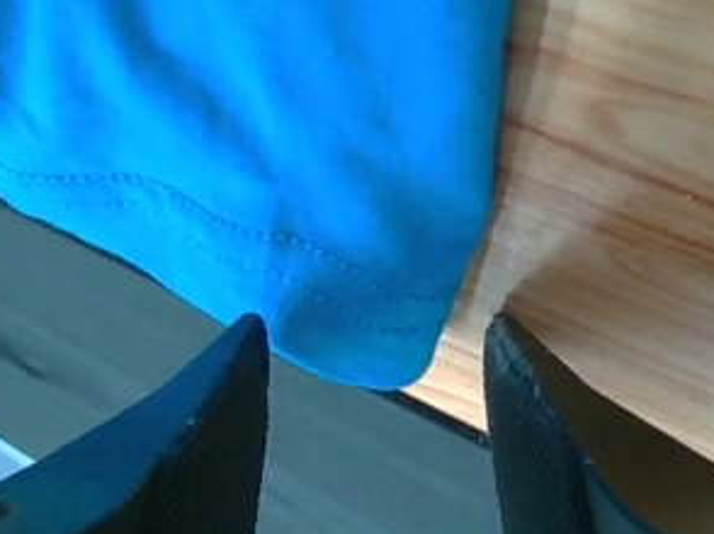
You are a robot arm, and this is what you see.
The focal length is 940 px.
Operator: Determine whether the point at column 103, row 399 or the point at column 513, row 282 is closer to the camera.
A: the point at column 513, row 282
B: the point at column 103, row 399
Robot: A
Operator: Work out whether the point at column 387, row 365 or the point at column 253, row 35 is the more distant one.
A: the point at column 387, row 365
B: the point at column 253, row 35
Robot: A
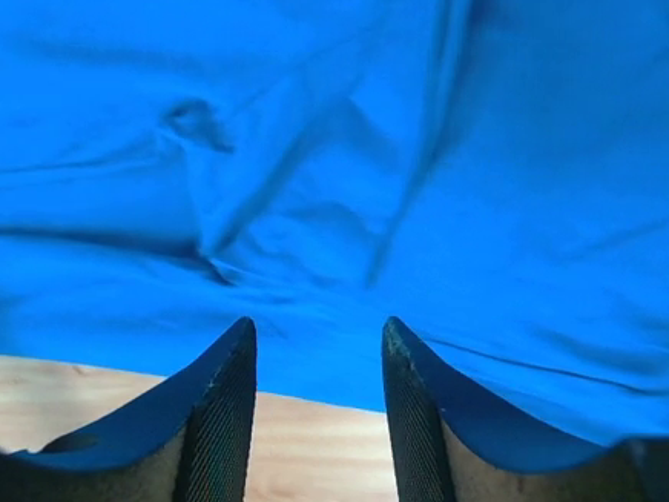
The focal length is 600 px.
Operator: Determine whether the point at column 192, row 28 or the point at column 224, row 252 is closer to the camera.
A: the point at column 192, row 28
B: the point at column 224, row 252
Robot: A
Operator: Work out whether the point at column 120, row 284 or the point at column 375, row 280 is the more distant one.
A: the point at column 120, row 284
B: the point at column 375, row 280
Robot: A
